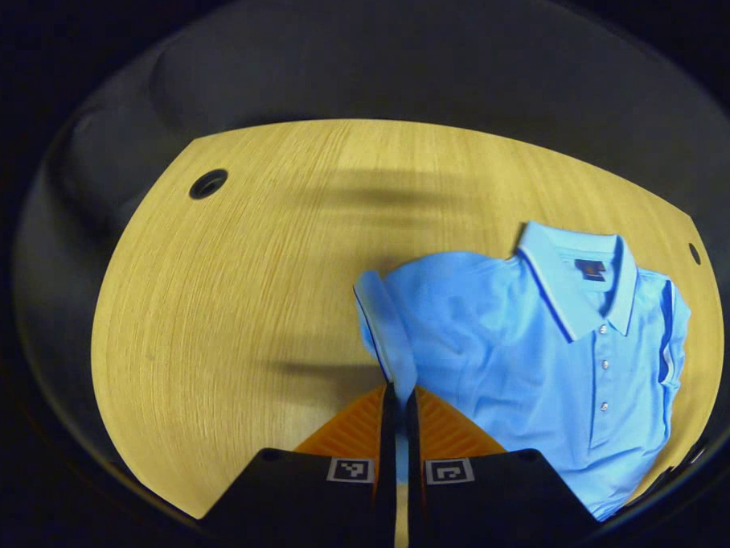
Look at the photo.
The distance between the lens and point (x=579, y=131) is 0.210 meters.
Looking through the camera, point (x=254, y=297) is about 0.202 meters away.
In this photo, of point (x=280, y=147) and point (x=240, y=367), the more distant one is point (x=280, y=147).
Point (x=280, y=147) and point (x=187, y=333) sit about 0.270 meters from each other.
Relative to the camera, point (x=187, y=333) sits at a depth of 0.192 meters.
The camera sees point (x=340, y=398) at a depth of 0.164 meters.
